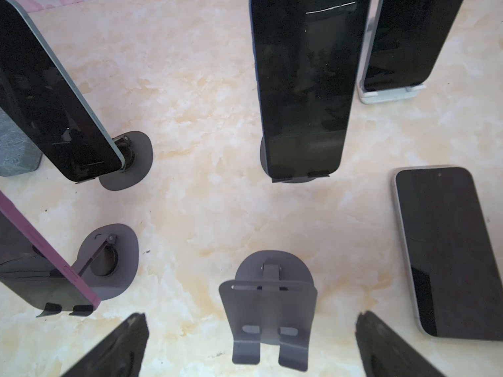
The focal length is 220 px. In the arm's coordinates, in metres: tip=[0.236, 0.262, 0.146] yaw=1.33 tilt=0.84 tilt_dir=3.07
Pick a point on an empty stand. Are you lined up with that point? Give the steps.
Empty stand: pixel (269, 309)
Spot straight below the gripper: (265, 313)
Offset right in the image ≈ 0.001 m
Offset up in the image ≈ 0.002 m
Image right, in the arm's axes = (cos(yaw), sin(yaw)) = (cos(1.33), sin(1.33)) = (0.238, 0.971)
Image up, in the arm's axes = (-sin(yaw), cos(yaw)) = (-0.971, 0.238)
Move = offset right × image right + offset up × image up = 0.001 × (0.238, 0.971) + 0.002 × (-0.971, 0.238) = (-0.002, 0.001) m
New position = tip + move = (0.236, 0.262) + (-0.002, 0.001) = (0.234, 0.263) m
Length of the move = √((-0.002)² + 0.001²) = 0.002 m
Lined up (within 0.02 m)? 0.002 < 0.02, so yes
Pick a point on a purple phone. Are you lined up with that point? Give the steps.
Purple phone: pixel (9, 240)
Spot straight below the gripper: (265, 313)
Offset right in the image ≈ -0.175 m
Offset up in the image ≈ 0.042 m
Image right, in the arm's axes = (cos(yaw), sin(yaw)) = (cos(1.33), sin(1.33)) = (0.238, 0.971)
Image up, in the arm's axes = (-sin(yaw), cos(yaw)) = (-0.971, 0.238)
Move = offset right × image right + offset up × image up = -0.175 × (0.238, 0.971) + 0.042 × (-0.971, 0.238) = (-0.082, -0.160) m
New position = tip + move = (0.236, 0.262) + (-0.082, -0.160) = (0.154, 0.102) m
Length of the move = √((-0.082)² + (-0.160)²) = 0.180 m
Lined up (within 0.02 m)? 0.180 ≥ 0.02, so no
